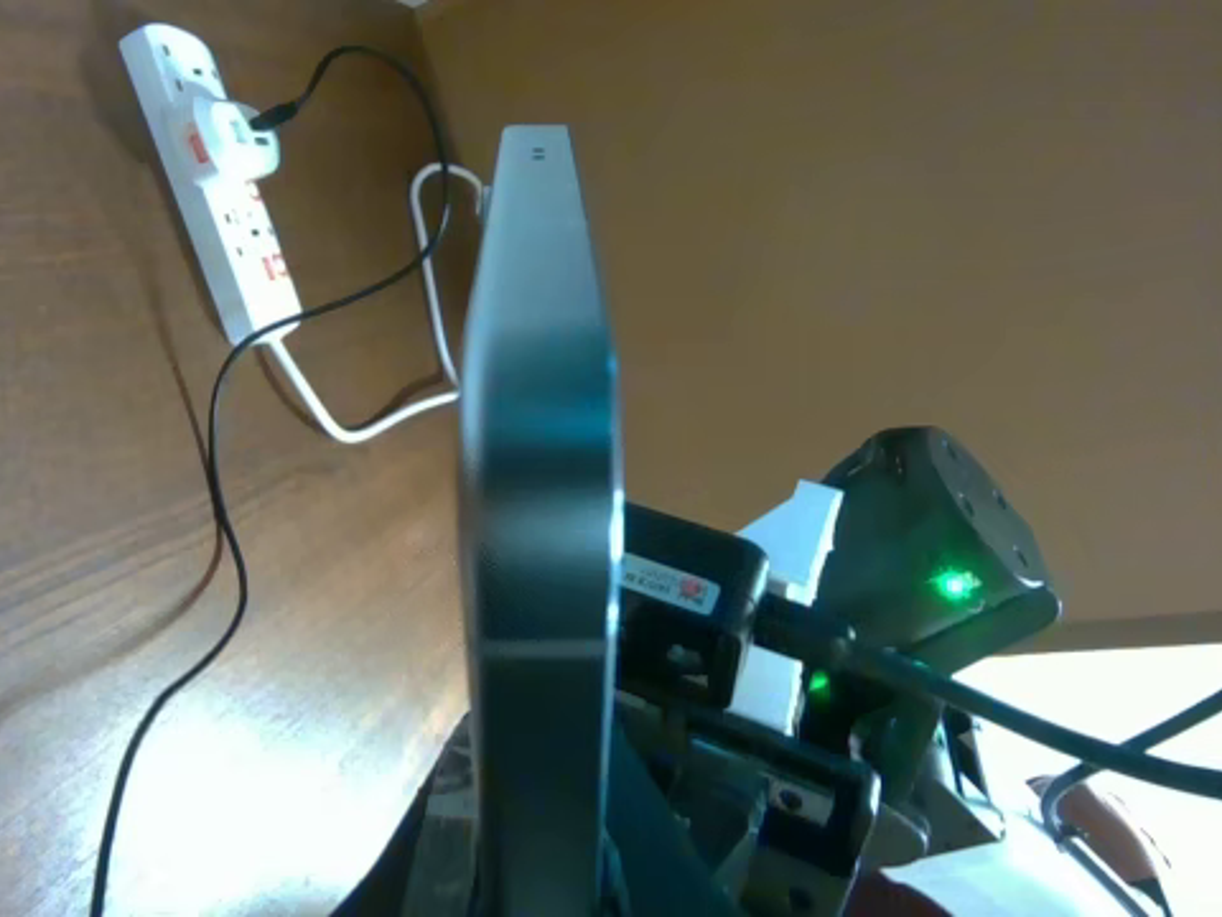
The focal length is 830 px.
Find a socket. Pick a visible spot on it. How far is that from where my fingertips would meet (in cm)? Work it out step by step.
Where the fingertips would meet: at (538, 752), depth ≈ 9.5 cm
Socket: at (220, 154), depth ≈ 50.7 cm
Forward = object depth - fingertip depth = 50.7 - 9.5 = 41.2 cm
Right of the fingertips ≈ -20.0 cm
Down from the fingertips ≈ -22.2 cm
Distance = √(forward² + right² + down²) = √(41.2² + (-20.0)² + (-22.2)²) = 50.9 cm
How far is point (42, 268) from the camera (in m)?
0.441
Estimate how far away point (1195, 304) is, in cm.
74.3
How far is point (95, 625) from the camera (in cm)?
42.8
